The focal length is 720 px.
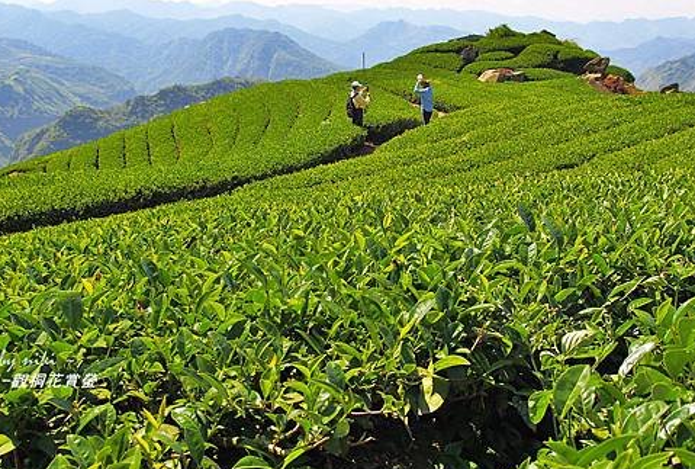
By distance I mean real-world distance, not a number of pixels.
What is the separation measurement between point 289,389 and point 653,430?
1.33m

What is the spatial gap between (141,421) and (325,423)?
77cm

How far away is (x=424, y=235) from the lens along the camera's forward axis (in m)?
4.36

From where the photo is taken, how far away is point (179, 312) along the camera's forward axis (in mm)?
3243

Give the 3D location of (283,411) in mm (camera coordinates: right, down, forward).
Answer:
(-237, 658, 2673)

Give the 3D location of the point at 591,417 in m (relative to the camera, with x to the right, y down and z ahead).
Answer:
(0.82, 0.61, 2.40)

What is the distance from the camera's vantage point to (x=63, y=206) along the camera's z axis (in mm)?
16811

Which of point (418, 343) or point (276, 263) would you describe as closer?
point (418, 343)

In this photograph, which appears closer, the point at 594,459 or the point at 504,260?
the point at 594,459

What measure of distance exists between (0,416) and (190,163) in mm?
19387

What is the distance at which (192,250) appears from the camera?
491cm

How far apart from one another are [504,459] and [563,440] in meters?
0.65

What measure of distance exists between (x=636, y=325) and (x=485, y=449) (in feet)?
3.24

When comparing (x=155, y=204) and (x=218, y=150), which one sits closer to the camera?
(x=155, y=204)

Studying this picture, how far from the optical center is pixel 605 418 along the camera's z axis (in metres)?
2.44

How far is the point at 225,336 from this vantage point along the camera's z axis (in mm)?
3036

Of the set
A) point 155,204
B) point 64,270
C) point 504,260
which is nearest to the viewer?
point 504,260

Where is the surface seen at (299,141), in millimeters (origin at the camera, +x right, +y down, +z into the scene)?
(-1510, -2928, 22820)

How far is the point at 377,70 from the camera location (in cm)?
4010

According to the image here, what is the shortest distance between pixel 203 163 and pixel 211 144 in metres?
8.89

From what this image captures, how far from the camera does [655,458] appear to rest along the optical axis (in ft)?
5.89

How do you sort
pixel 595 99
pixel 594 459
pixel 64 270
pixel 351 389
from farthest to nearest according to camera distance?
1. pixel 595 99
2. pixel 64 270
3. pixel 351 389
4. pixel 594 459

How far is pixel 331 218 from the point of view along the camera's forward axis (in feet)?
19.6
